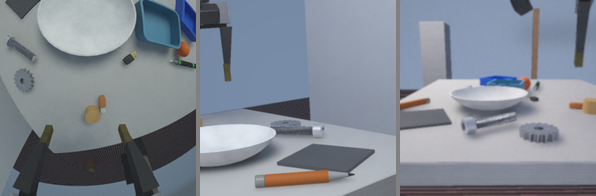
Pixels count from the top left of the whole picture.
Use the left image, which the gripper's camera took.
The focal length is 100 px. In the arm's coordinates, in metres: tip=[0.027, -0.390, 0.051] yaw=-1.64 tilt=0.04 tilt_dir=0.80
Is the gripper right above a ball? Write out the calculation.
Ball: at (182, 50)
Where the gripper would land: (86, 98)
Offset right in the image ≈ 0.223 m
Offset up in the image ≈ 0.140 m
Image right, in the arm's axes = (cos(yaw), sin(yaw)) = (cos(-1.64), sin(-1.64)) = (-0.069, -0.998)
Image up, in the arm's axes = (-sin(yaw), cos(yaw)) = (0.998, -0.069)
Move = offset right × image right + offset up × image up = 0.223 × (-0.069, -0.998) + 0.140 × (0.998, -0.069) = (0.124, -0.232) m
Goal = tip + move = (0.027, -0.390) + (0.124, -0.232) = (0.151, -0.622) m
Length of the move = √(0.124² + (-0.232)²) = 0.263 m
Lined up (within 0.02 m)? 0.263 ≥ 0.02, so no
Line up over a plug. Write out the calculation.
Plug: at (102, 103)
Where the gripper would land: (86, 98)
Offset right in the image ≈ 0.034 m
Offset up in the image ≈ -0.004 m
Image right, in the arm's axes = (cos(yaw), sin(yaw)) = (cos(-1.64), sin(-1.64)) = (-0.069, -0.998)
Image up, in the arm's axes = (-sin(yaw), cos(yaw)) = (0.998, -0.069)
Move = offset right × image right + offset up × image up = 0.034 × (-0.069, -0.998) + (-0.004) × (0.998, -0.069) = (-0.006, -0.034) m
Goal = tip + move = (0.027, -0.390) + (-0.006, -0.034) = (0.021, -0.424) m
Length of the move = √((-0.006)² + (-0.034)²) = 0.035 m
Lined up already (within 0.02 m)? 0.035 ≥ 0.02, so no
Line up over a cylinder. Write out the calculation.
Cylinder: at (92, 114)
Where the gripper would land: (86, 98)
Offset right in the image ≈ 0.013 m
Offset up in the image ≈ -0.025 m
Image right, in the arm's axes = (cos(yaw), sin(yaw)) = (cos(-1.64), sin(-1.64)) = (-0.069, -0.998)
Image up, in the arm's axes = (-sin(yaw), cos(yaw)) = (0.998, -0.069)
Move = offset right × image right + offset up × image up = 0.013 × (-0.069, -0.998) + (-0.025) × (0.998, -0.069) = (-0.026, -0.011) m
Goal = tip + move = (0.027, -0.390) + (-0.026, -0.011) = (0.001, -0.401) m
Length of the move = √((-0.026)² + (-0.011)²) = 0.028 m
Lined up already (within 0.02 m)? 0.028 ≥ 0.02, so no
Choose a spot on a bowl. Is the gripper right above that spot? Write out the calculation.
Bowl: at (87, 24)
Where the gripper would land: (86, 98)
Offset right in the image ≈ 0.003 m
Offset up in the image ≈ 0.159 m
Image right, in the arm's axes = (cos(yaw), sin(yaw)) = (cos(-1.64), sin(-1.64)) = (-0.069, -0.998)
Image up, in the arm's axes = (-sin(yaw), cos(yaw)) = (0.998, -0.069)
Move = offset right × image right + offset up × image up = 0.003 × (-0.069, -0.998) + 0.159 × (0.998, -0.069) = (0.158, -0.014) m
Goal = tip + move = (0.027, -0.390) + (0.158, -0.014) = (0.185, -0.404) m
Length of the move = √(0.158² + (-0.014)²) = 0.159 m
Lined up (within 0.02 m)? 0.159 ≥ 0.02, so no
